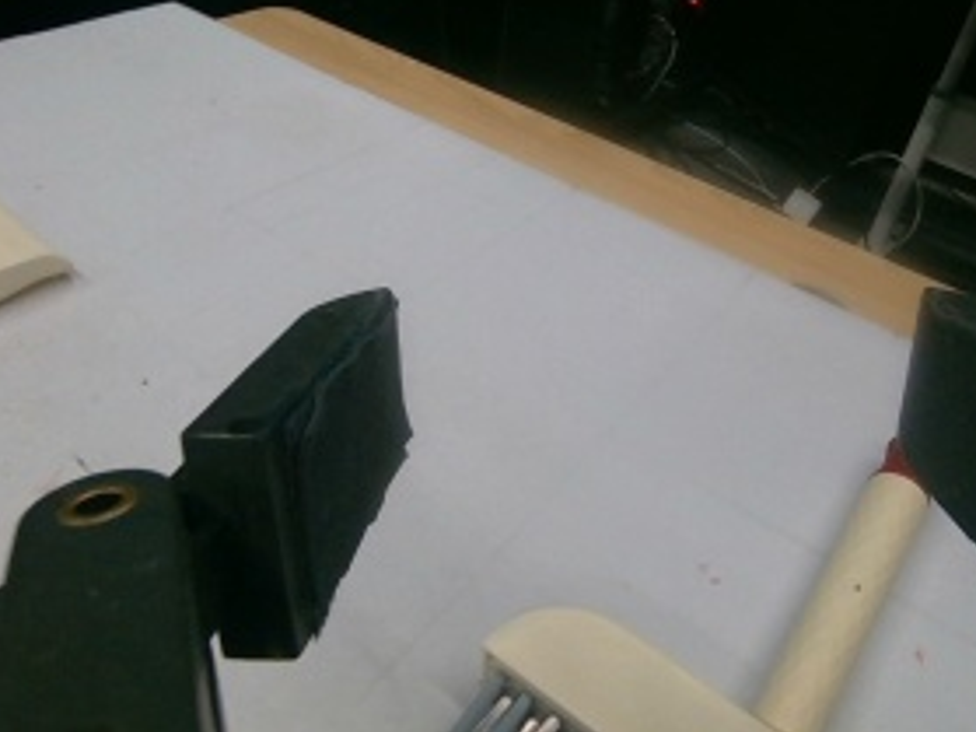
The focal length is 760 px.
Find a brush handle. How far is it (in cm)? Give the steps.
Location: (848, 593)
Edges: (815, 589), (871, 617)
Size in the image = √((871 − 815)² + (617 − 589)²) = 63 px
Physical size ≈ 1.9 cm
Depth = focal length × physical size ÷ size in the image = 760 × 1.9 ÷ 63 = 22.9 cm
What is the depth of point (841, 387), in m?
0.35
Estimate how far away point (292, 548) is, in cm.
7.1
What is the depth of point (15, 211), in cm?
37.2
